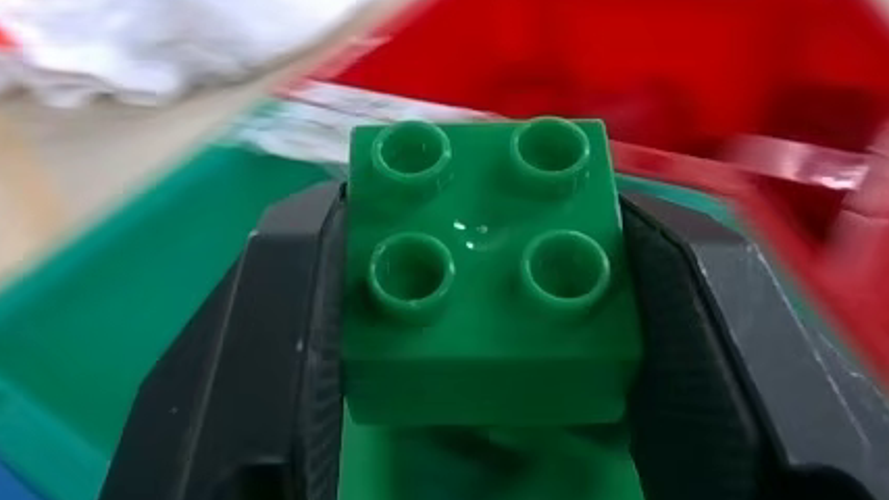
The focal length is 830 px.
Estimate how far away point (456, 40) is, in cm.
33.0
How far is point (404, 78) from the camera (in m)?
0.312
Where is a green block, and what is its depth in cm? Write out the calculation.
Location: (486, 263)
Edge pixels: (488, 121), (488, 423)
Apparent size = 423 − 121 = 302 px
Physical size ≈ 3.5 cm
Depth = focal length × physical size ÷ apparent size = 830 × 3.5 ÷ 302 = 9.6 cm
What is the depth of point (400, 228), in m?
0.093
